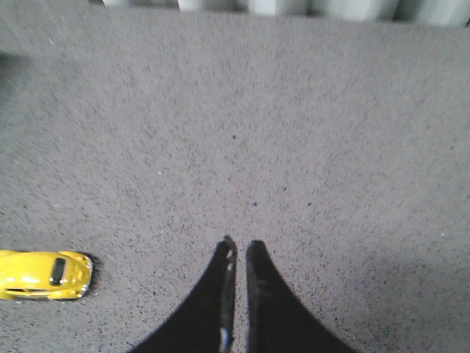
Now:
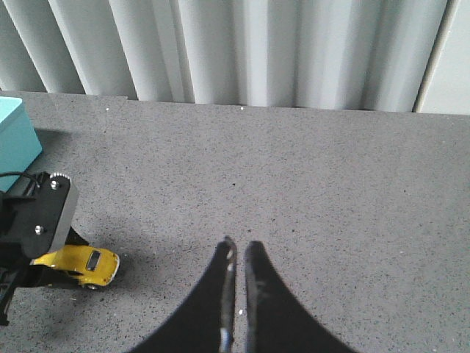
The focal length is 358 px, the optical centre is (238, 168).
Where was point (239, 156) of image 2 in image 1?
[240, 94]
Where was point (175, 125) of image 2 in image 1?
[154, 45]
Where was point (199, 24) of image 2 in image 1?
out of view
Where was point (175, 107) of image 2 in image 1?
[153, 17]
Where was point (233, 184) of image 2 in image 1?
[233, 137]
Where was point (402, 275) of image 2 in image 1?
[443, 266]
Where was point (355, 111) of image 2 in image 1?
[392, 24]
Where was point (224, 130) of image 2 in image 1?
[219, 54]
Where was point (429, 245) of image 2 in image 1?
out of view
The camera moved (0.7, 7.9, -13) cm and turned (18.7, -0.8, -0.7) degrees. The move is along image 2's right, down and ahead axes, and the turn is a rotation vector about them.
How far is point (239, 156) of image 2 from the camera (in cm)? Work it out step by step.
Match in image 1: (240, 94)
Lens distortion: small
Corrected for the turn = (240, 94) rotated by (-18.7, 0.8, 0.7) degrees = (245, 212)
Parallax in y = 212 - 156 = 56 px
Pixels from centre = 212 - 168 = 44 px
Depth = (focal length * move down - pixels from centre * move ahead) / parallax = (358 * 7.9 - 44 * (-13)) / 56 = (2828.2 - (-572)) / 56 = 3400.2 / 56 = 60.7 cm
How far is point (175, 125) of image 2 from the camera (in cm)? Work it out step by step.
Match in image 1: (154, 45)
Lens distortion: small
Corrected for the turn = (154, 45) rotated by (-18.7, 0.8, 0.7) degrees = (164, 166)
Parallax in y = 166 - 125 = 41 px
Pixels from centre = 166 - 168 = -2 px
Depth = (focal length * move down - pixels from centre * move ahead) / parallax = (358 * 7.9 - (-2) * (-13)) / 41 = (2828.2 - 26) / 41 = 2802.2 / 41 = 68.3 cm
